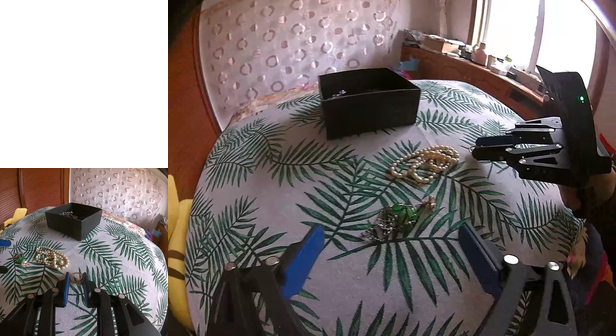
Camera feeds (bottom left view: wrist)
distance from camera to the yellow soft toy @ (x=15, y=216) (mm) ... 401
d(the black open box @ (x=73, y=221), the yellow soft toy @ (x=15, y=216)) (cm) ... 60.0
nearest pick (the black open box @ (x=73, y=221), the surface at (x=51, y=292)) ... surface at (x=51, y=292)
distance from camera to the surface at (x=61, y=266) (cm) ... 14.0
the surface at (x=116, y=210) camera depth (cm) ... 167.4
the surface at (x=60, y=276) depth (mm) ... 130
